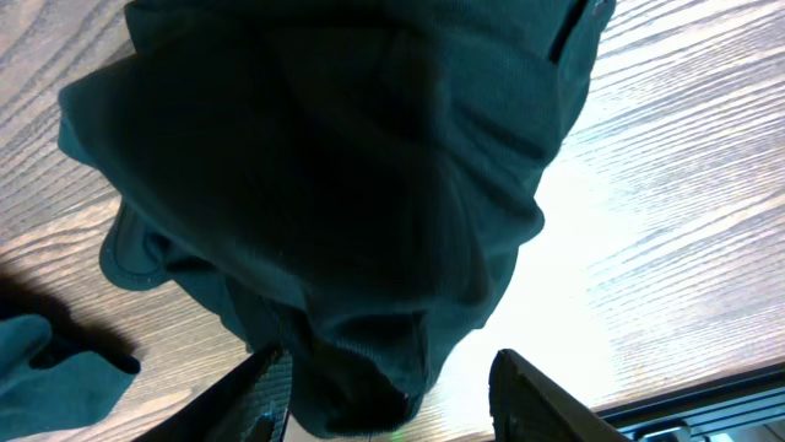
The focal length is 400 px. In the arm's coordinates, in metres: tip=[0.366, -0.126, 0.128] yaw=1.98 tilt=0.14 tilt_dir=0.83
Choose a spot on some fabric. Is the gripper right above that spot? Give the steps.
Fabric: pixel (64, 386)
Spot straight below the gripper: (379, 143)
Error right in the picture ~ -0.213 m
Error up in the picture ~ -0.159 m
Picture right, in the arm's axes = (cos(yaw), sin(yaw)) = (cos(1.98), sin(1.98)) = (-0.398, 0.917)
Picture up, in the arm's axes = (-sin(yaw), cos(yaw)) = (-0.917, -0.398)
Move = error right * picture right + error up * picture up = -0.213 * (-0.398, 0.917) + (-0.159) * (-0.917, -0.398) = (0.231, -0.132) m
Target = tip + move = (0.366, -0.126) + (0.231, -0.132) = (0.597, -0.258) m
Distance to move = sqrt(0.231**2 + (-0.132)**2) = 0.266 m
Lined up (within 0.02 m)? 0.266 >= 0.02, so no
